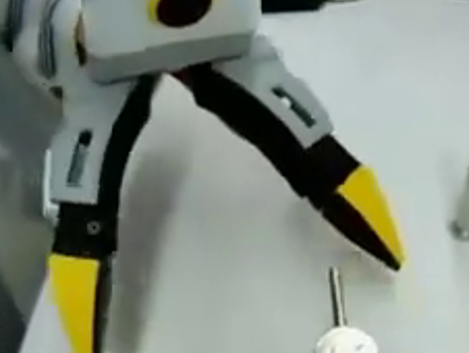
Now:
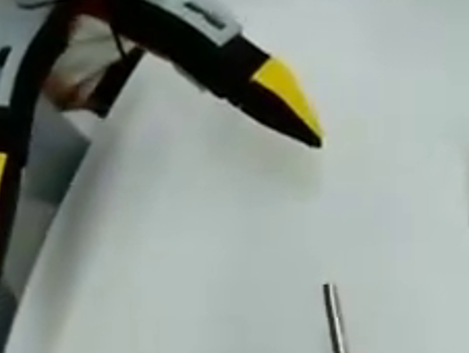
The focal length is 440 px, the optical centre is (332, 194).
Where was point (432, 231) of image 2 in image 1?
[413, 236]
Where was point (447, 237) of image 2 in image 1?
[426, 241]
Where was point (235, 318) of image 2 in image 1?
[237, 313]
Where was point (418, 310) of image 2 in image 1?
[401, 304]
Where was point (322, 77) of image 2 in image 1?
hidden
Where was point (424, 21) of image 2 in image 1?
[406, 47]
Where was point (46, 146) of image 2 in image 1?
hidden
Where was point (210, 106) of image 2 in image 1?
[209, 126]
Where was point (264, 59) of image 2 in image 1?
moved
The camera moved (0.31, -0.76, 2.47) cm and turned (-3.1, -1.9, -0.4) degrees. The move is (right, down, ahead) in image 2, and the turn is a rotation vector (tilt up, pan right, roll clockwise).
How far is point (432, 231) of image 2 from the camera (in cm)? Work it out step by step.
Same point in image 1: (413, 236)
Lens distortion: small
Without the rotation = (413, 236) rotated by (3.1, 1.9, 0.4) degrees = (428, 213)
Disparity in y = 213 - 231 = -18 px
Pixels from centre = 213 - 194 = 19 px
Depth = (focal length * move down - pixels from centre * move ahead) / disparity = (440 * (-0.76) - 19 * 2.47) / (-18) = (-334.4 - 46.93) / (-18) = -381.33 / (-18) = 21.2 cm
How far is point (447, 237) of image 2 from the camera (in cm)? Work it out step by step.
Same point in image 1: (426, 241)
Lens distortion: small
Without the rotation = (426, 241) rotated by (3.1, 1.9, 0.4) degrees = (441, 218)
Disparity in y = 218 - 237 = -19 px
Pixels from centre = 218 - 194 = 24 px
Depth = (focal length * move down - pixels from centre * move ahead) / disparity = (440 * (-0.76) - 24 * 2.47) / (-19) = (-334.4 - 59.28) / (-19) = -393.68 / (-19) = 20.7 cm
